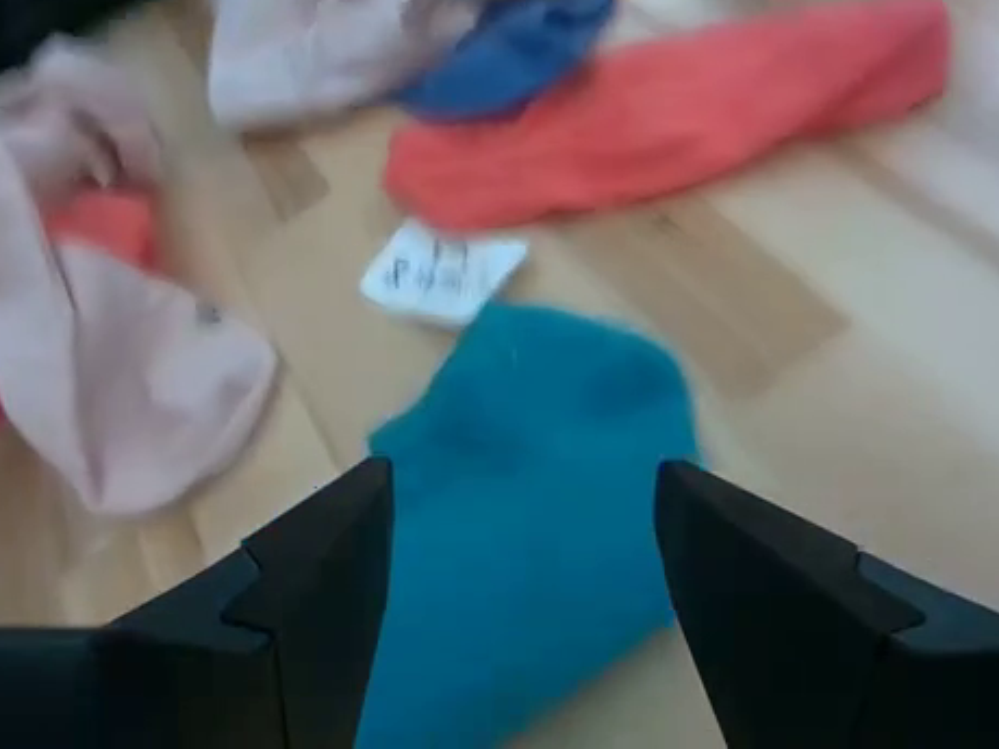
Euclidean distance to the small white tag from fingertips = 12cm
